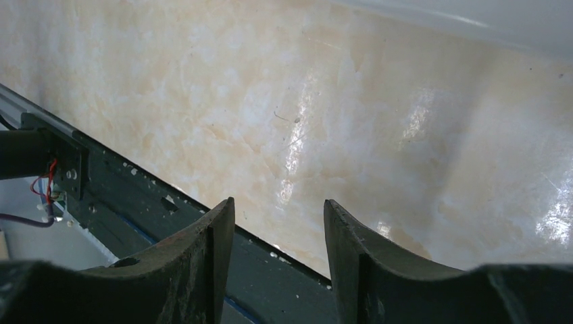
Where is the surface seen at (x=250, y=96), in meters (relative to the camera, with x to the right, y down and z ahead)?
(-0.026, -0.048, 0.211)

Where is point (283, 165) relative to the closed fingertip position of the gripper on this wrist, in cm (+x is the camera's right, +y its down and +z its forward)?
(0.2, -2.0, 5.3)

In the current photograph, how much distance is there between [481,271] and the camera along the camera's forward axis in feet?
0.117

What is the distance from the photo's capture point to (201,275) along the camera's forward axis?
0.287 ft

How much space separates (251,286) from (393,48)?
0.194m

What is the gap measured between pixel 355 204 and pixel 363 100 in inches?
2.43

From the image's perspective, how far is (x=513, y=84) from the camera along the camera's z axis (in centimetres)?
12.8

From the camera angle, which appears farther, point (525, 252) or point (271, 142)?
point (271, 142)

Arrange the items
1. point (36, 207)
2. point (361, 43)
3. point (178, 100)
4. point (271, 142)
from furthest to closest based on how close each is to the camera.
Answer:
point (36, 207)
point (178, 100)
point (271, 142)
point (361, 43)

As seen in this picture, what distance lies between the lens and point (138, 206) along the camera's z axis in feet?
1.003

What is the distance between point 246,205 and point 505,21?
0.186 meters

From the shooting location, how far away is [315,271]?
19.7cm

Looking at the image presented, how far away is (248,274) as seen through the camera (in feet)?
0.750

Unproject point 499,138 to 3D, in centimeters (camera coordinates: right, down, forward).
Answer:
(9.8, -1.2, 13.3)

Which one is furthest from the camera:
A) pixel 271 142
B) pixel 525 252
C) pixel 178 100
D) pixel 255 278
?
pixel 178 100

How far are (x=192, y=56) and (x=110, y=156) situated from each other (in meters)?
0.171

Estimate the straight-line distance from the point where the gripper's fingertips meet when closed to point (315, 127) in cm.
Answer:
6.1

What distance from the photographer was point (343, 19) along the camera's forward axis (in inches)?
6.55

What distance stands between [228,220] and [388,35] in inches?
4.92

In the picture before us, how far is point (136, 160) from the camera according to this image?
30.1cm

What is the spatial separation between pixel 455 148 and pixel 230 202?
113 mm

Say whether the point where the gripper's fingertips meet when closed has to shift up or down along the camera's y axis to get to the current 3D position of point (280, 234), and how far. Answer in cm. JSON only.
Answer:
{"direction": "down", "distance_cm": 3.0}

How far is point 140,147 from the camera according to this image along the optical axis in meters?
0.294

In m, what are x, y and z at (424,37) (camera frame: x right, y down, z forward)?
(0.069, -0.063, 0.145)

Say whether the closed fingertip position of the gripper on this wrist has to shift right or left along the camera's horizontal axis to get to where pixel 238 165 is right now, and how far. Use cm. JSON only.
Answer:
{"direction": "left", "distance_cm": 3.3}

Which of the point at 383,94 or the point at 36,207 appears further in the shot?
the point at 36,207

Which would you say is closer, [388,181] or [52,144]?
[388,181]
